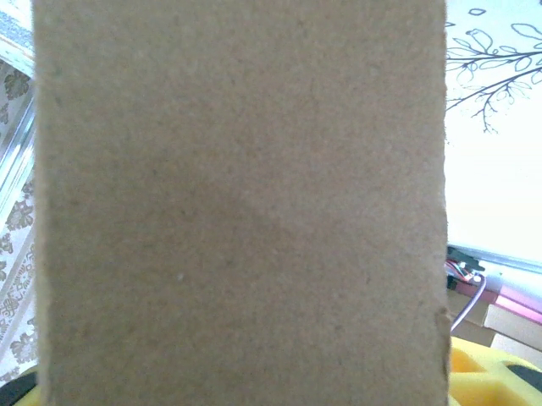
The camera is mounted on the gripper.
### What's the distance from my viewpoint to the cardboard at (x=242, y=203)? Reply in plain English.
The camera is separated from the cardboard at (x=242, y=203) by 55 mm.

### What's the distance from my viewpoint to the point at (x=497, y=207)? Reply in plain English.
The camera is separated from the point at (x=497, y=207) by 202 mm.

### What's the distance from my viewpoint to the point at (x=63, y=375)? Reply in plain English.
The camera is separated from the point at (x=63, y=375) by 52 mm.

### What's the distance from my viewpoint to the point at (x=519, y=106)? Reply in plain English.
The camera is separated from the point at (x=519, y=106) by 100 mm.

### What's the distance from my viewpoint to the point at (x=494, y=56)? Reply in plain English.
The camera is separated from the point at (x=494, y=56) by 86 mm.

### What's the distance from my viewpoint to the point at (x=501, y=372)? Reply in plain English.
The camera is separated from the point at (x=501, y=372) by 60 mm.

